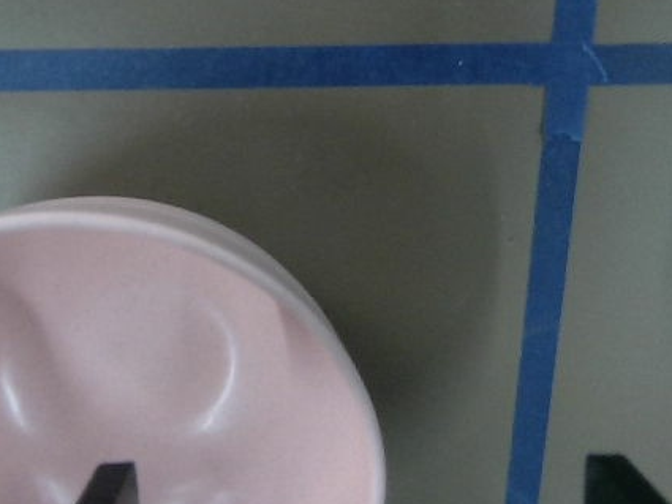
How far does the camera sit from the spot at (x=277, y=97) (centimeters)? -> Roughly 17.7 cm.
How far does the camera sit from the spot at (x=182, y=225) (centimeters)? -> Roughly 16.6 cm.
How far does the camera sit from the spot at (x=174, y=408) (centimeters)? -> Roughly 20.8 cm.
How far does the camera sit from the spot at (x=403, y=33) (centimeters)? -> Roughly 17.3 cm.
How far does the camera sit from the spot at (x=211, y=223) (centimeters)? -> Roughly 18.4 cm.
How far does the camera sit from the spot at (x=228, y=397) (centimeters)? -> Roughly 20.6 cm.
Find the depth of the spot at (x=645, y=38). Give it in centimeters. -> Its depth is about 17.6 cm.
